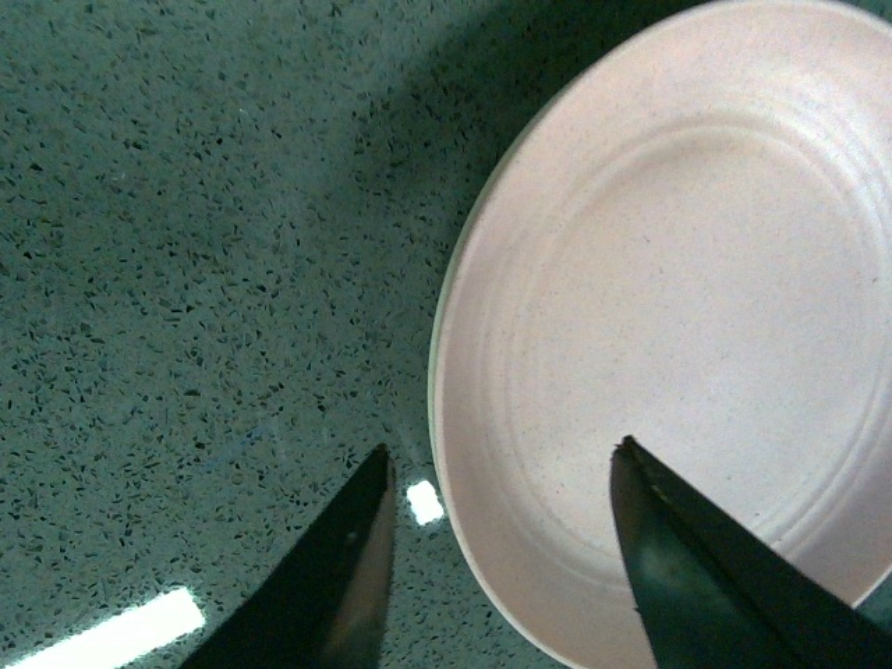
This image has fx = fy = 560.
> Tell me how much farther the gripper must advance to line up with the beige plate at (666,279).
9.9cm
> Could you work out how far sideways the hand has to go to line up with the beige plate?
right by 6.8cm
